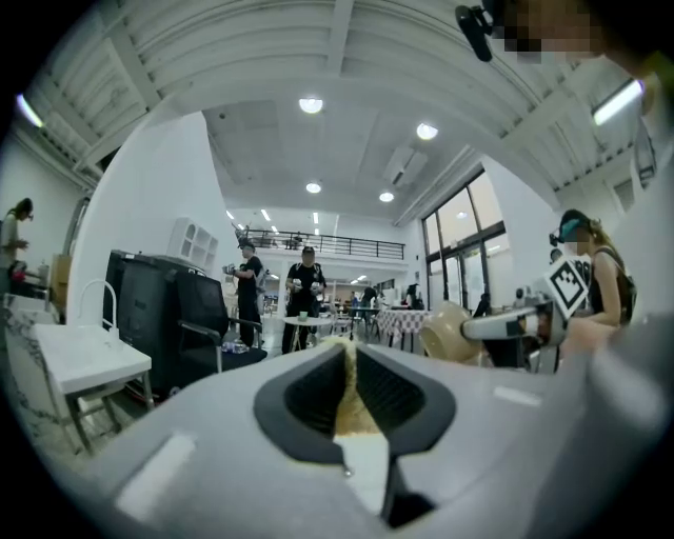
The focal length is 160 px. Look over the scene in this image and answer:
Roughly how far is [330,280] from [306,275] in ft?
14.280

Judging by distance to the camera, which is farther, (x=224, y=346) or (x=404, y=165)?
(x=404, y=165)

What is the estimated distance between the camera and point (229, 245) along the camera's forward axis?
3.220m

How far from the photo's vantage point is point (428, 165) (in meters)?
4.454

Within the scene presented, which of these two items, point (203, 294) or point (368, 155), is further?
point (368, 155)

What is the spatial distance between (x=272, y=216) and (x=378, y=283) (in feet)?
18.626

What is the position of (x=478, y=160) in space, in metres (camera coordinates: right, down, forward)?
(3.462, -2.728, 2.911)

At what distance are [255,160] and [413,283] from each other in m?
7.507

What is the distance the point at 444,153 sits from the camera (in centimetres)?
380.5

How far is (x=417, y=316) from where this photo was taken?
6.818ft

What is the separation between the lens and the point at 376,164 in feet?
16.266

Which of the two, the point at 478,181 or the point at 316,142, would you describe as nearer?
the point at 478,181

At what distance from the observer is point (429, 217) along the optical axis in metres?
5.834

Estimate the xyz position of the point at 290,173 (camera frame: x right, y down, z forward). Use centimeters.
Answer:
(-201.3, -344.3, 523.6)

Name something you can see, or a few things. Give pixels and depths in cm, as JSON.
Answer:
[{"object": "bowl", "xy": [451, 333], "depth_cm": 19.2}]

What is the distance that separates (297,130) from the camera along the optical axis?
373.0cm

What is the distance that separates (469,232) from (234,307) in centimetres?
646.8

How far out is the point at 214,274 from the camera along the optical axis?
263.5cm
